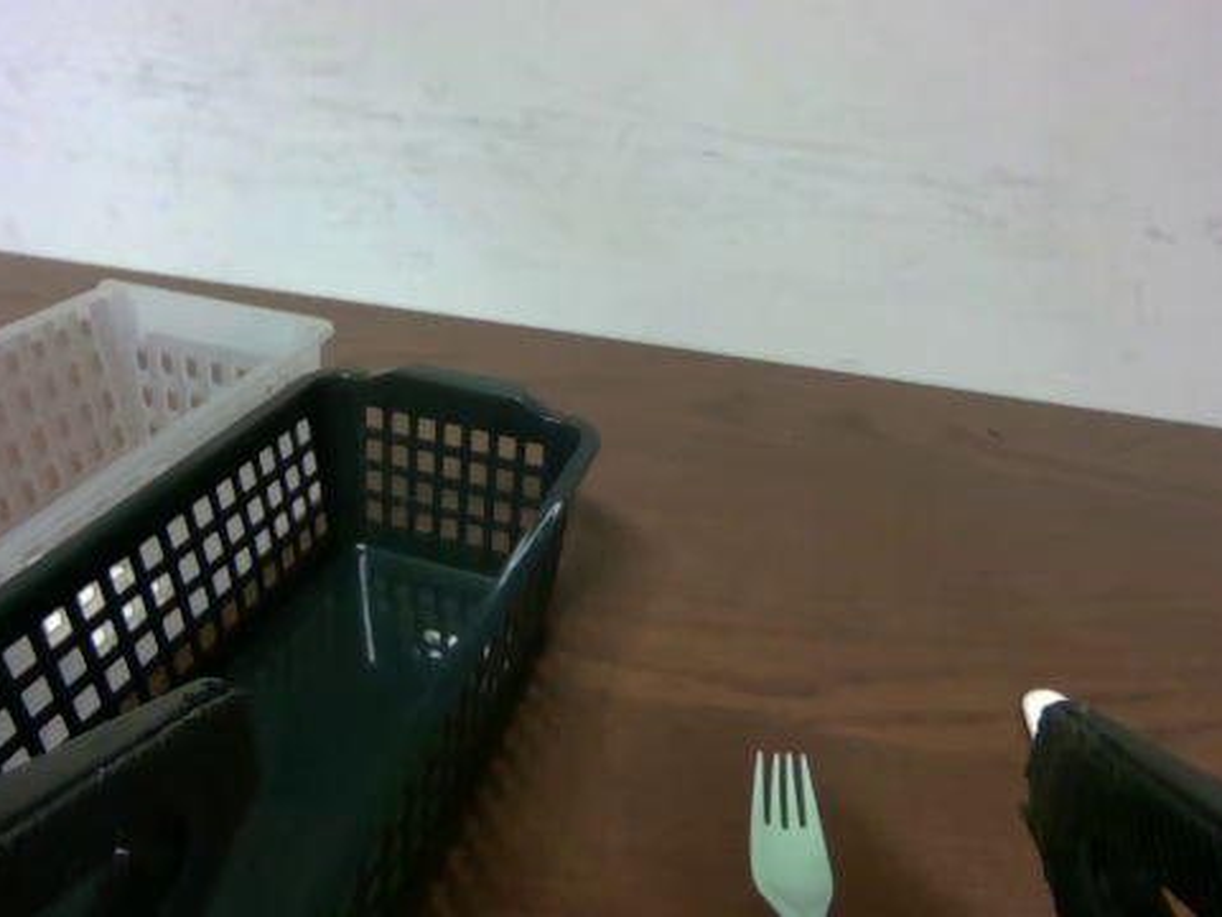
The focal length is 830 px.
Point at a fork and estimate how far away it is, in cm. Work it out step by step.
Location: (785, 816)
Opposite edges: (752, 834), (821, 834)
Size in the image = 821 - 752 = 69 px
Physical size ≈ 2.3 cm
Depth = focal length · physical size / size in the image = 830 · 2.3 / 69 = 27.7 cm
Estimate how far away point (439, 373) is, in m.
0.335
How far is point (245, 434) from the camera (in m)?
0.296
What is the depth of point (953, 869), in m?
0.272
